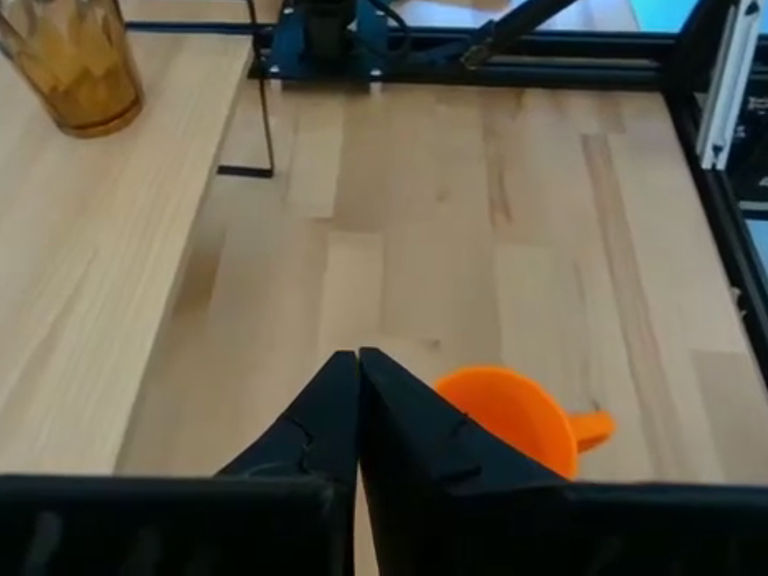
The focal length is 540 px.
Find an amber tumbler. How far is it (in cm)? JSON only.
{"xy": [50, 20], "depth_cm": 28.1}
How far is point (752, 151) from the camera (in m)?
0.576
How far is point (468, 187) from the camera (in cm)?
48.9
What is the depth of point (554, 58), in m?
0.557
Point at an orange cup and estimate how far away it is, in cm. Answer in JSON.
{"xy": [494, 395], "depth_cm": 31.6}
